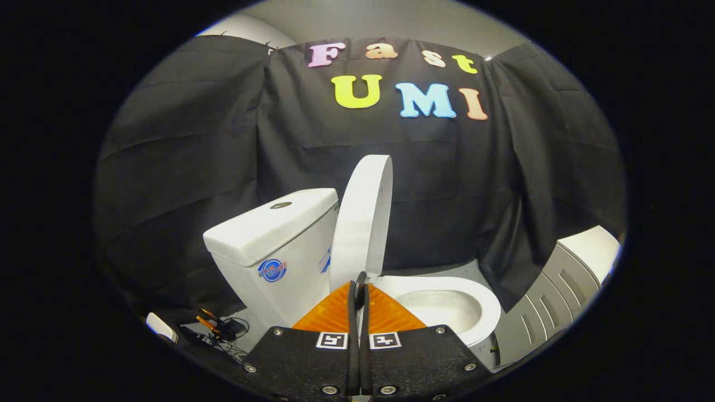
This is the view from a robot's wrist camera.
**Question:** Tell me how far into the scene the spot at (x=411, y=134) sits, measured from the camera.
**Answer:** About 95.6 centimetres

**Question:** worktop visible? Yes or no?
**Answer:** No

**Question:** How much is the distance from the flush button at (x=280, y=205) to the spot at (x=308, y=248)?
**Answer:** About 12.1 centimetres

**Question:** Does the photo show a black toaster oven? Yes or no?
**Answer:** No

**Question:** what depth is the spot at (x=244, y=255) at
**Answer:** About 18.0 centimetres

